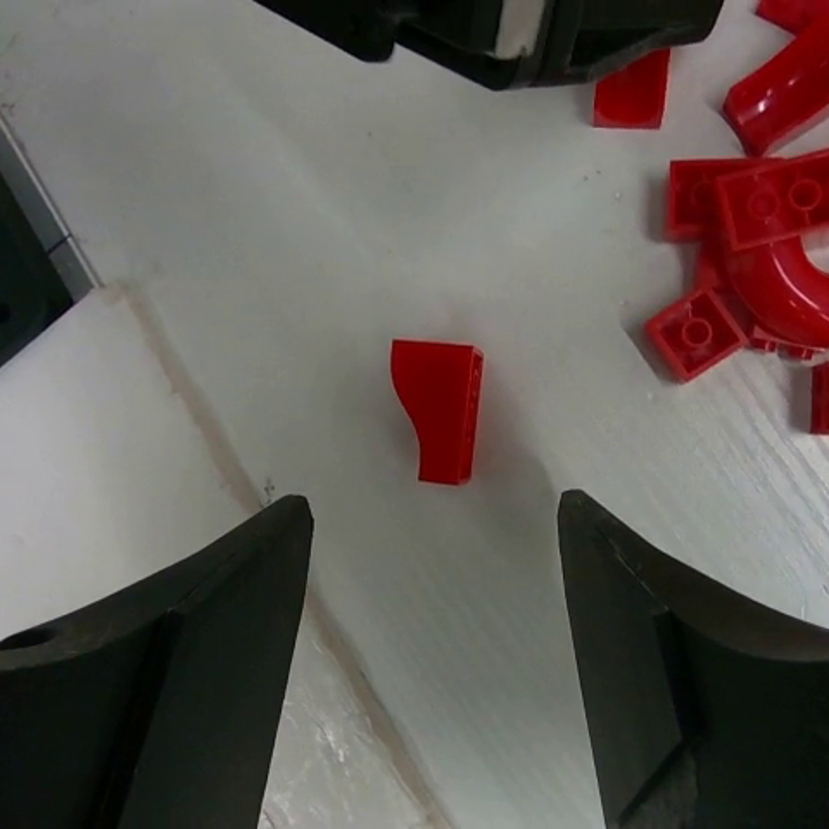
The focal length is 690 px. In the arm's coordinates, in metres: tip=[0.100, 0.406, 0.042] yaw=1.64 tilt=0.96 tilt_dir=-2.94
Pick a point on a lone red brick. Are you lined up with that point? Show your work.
Lone red brick: at (442, 411)
Where the gripper would land if lowered straight down: (452, 503)
Error right in the picture ≈ 0.001 m
Error up in the picture ≈ 0.021 m
Picture right, in the arm's axes = (cos(yaw), sin(yaw)) = (cos(1.64), sin(1.64)) = (-0.069, 0.998)
Picture up, in the arm's axes = (-sin(yaw), cos(yaw)) = (-0.998, -0.069)
Move = error right · picture right + error up · picture up = 0.001 · (-0.069, 0.998) + 0.021 · (-0.998, -0.069) = (-0.021, 0.000) m
Goal = tip + move = (0.100, 0.406) + (-0.021, 0.000) = (0.079, 0.406) m
Distance to move = √((-0.021)² + 0.000²) = 0.021 m
Lined up (within 0.02 m)? 0.021 ≥ 0.02, so no
